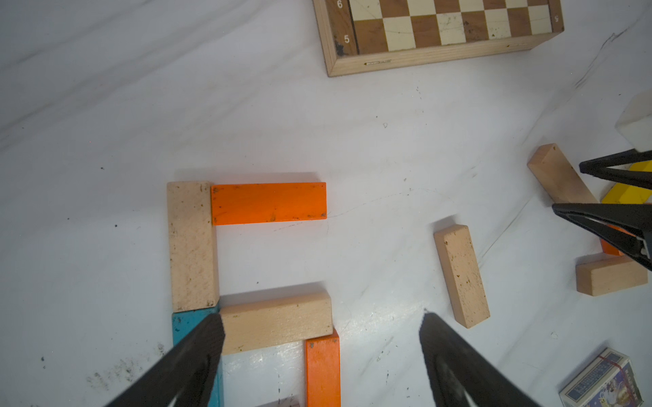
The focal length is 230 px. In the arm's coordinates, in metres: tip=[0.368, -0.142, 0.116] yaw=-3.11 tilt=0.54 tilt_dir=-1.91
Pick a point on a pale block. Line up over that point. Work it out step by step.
Pale block: pixel (193, 245)
Going straight down, the gripper lands at: (297, 264)
Offset right in the picture ~ -0.078 m
Offset up in the picture ~ 0.020 m
Picture right, in the arm's axes = (cos(yaw), sin(yaw)) = (cos(-3.11), sin(-3.11)) = (-1.000, -0.032)
Picture up, in the arm's axes = (-sin(yaw), cos(yaw)) = (0.032, -1.000)
Move = offset right * picture right + offset up * picture up = -0.078 * (-1.000, -0.032) + 0.020 * (0.032, -1.000) = (0.079, -0.018) m
Target = tip + move = (0.368, -0.142) + (0.079, -0.018) = (0.447, -0.160) m
Distance to move = sqrt(0.079**2 + (-0.018)**2) = 0.081 m
Lined up to begin with (within 0.02 m)? 0.081 >= 0.02, so no
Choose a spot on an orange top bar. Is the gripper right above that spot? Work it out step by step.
Orange top bar: pixel (245, 202)
Going straight down, the gripper lands at: (297, 264)
Offset right in the picture ~ -0.041 m
Offset up in the picture ~ 0.050 m
Picture right, in the arm's axes = (cos(yaw), sin(yaw)) = (cos(-3.11), sin(-3.11)) = (-1.000, -0.032)
Picture up, in the arm's axes = (-sin(yaw), cos(yaw)) = (0.032, -1.000)
Move = offset right * picture right + offset up * picture up = -0.041 * (-1.000, -0.032) + 0.050 * (0.032, -1.000) = (0.043, -0.049) m
Target = tip + move = (0.368, -0.142) + (0.043, -0.049) = (0.411, -0.191) m
Distance to move = sqrt(0.043**2 + (-0.049)**2) = 0.065 m
Lined up (within 0.02 m)? 0.065 >= 0.02, so no
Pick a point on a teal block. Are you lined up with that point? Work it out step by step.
Teal block: pixel (186, 320)
Going straight down, the gripper lands at: (297, 264)
Offset right in the picture ~ -0.083 m
Offset up in the picture ~ -0.030 m
Picture right, in the arm's axes = (cos(yaw), sin(yaw)) = (cos(-3.11), sin(-3.11)) = (-1.000, -0.032)
Picture up, in the arm's axes = (-sin(yaw), cos(yaw)) = (0.032, -1.000)
Move = offset right * picture right + offset up * picture up = -0.083 * (-1.000, -0.032) + (-0.030) * (0.032, -1.000) = (0.082, 0.033) m
Target = tip + move = (0.368, -0.142) + (0.082, 0.033) = (0.450, -0.109) m
Distance to move = sqrt(0.082**2 + 0.033**2) = 0.088 m
Lined up (within 0.02 m)? 0.088 >= 0.02, so no
